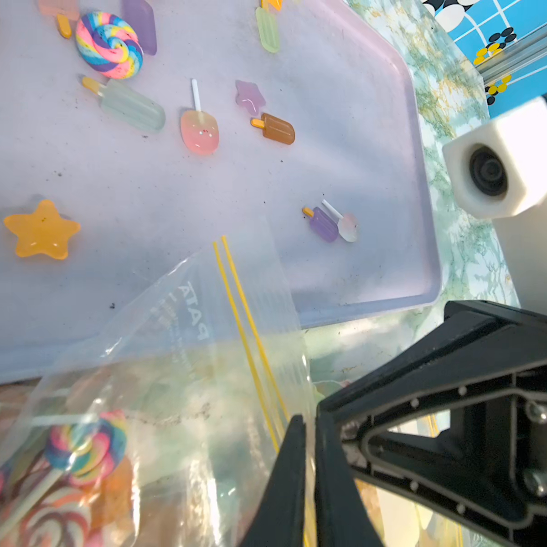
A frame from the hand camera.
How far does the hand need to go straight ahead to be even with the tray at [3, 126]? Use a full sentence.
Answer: The gripper's remaining advance to be level with the tray at [3, 126] is 2.7 in.
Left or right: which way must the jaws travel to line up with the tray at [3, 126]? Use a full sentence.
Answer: Aligning the TCP with the tray at [3, 126] requires a shift to the left.
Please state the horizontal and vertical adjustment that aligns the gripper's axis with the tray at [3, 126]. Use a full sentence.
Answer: To center the tray at [3, 126] on the tool axis, the gripper moves 4.7 in to the left and 3.0 in up.
